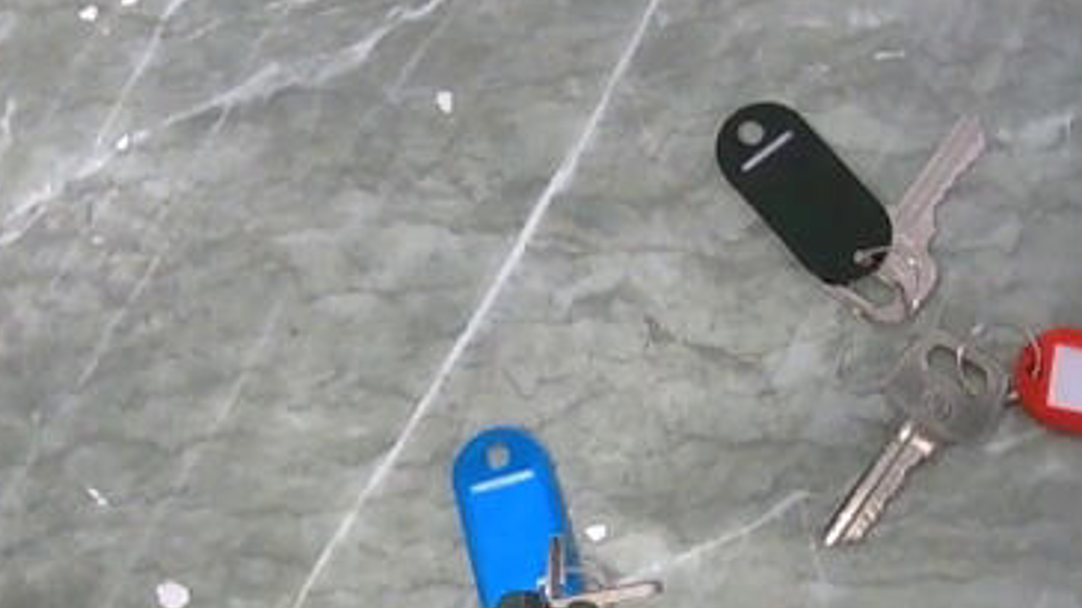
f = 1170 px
To move the small key at x=944, y=387 onto the spot where the black tag at x=840, y=229 is, which way and how far in camera left/right, up/down and forward/back?
A. right: 2.2cm, up: 3.5cm and forward: 0.4cm
B. left: 2.2cm, down: 3.5cm and forward: 0.4cm
C. right: 2.2cm, down: 3.5cm and forward: 0.4cm
D. left: 2.2cm, up: 3.5cm and forward: 0.4cm
D

Is the black tag narrow enough for gripper fingers that max out at 0.91cm?
A. No
B. Yes
A

